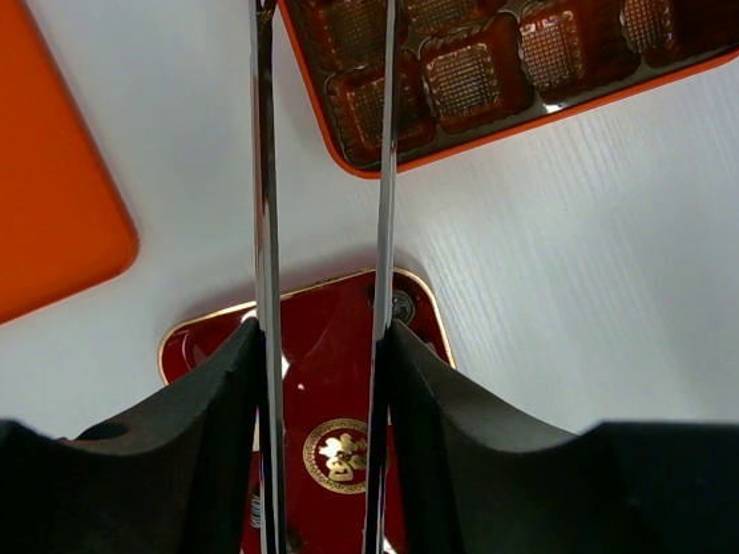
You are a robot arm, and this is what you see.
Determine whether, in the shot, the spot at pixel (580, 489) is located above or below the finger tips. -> below
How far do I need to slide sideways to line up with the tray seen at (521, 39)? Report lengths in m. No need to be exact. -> right 0.10 m
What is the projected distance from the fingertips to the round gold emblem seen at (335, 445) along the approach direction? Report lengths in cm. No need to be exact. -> 4 cm
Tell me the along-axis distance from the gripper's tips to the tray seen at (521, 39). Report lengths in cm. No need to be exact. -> 16 cm
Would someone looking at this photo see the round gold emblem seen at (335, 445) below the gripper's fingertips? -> yes
